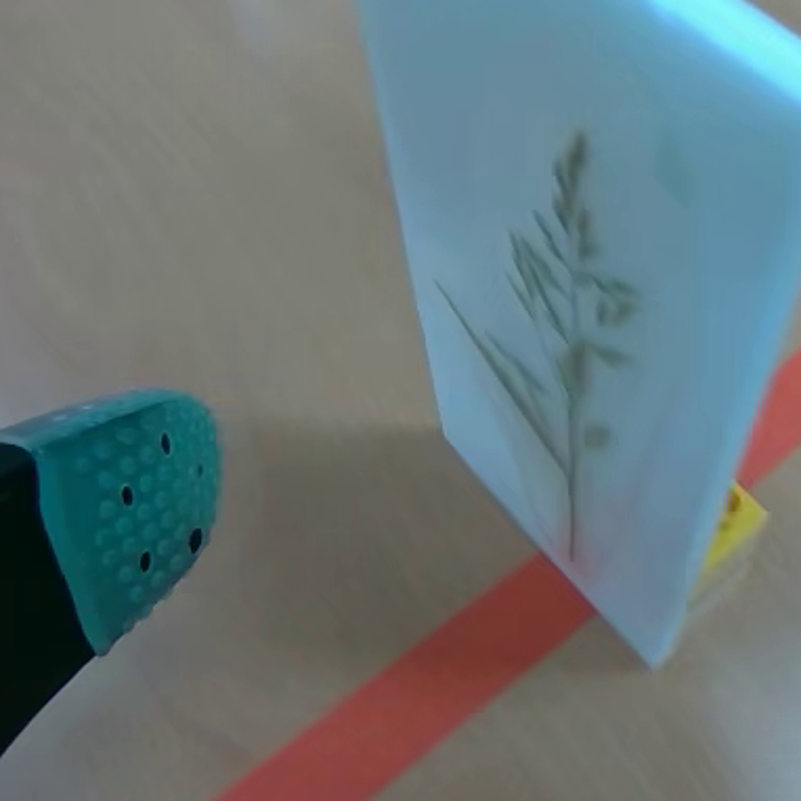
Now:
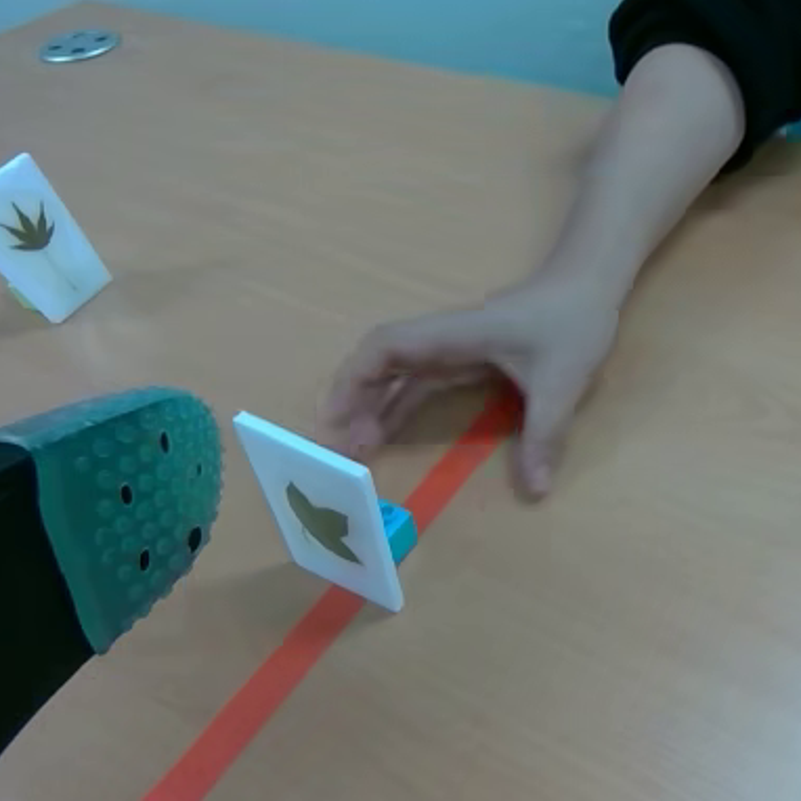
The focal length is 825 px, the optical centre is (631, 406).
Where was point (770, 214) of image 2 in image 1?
out of view
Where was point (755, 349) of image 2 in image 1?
out of view
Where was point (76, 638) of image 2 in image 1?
on the gripper
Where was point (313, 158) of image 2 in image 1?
out of view
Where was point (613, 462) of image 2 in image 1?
out of view
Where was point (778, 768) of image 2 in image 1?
out of view
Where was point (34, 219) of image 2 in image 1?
out of view
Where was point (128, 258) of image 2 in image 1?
out of view
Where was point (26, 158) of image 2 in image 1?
out of view
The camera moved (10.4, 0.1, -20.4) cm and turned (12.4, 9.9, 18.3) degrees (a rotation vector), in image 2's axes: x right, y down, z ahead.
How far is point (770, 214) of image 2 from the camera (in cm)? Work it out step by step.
Same point in image 1: out of view, so can't triangulate
Estimated depth ~ 57.2 cm
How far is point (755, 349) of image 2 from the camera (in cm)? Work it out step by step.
Same point in image 1: out of view, so can't triangulate
Estimated depth ~ 48.1 cm
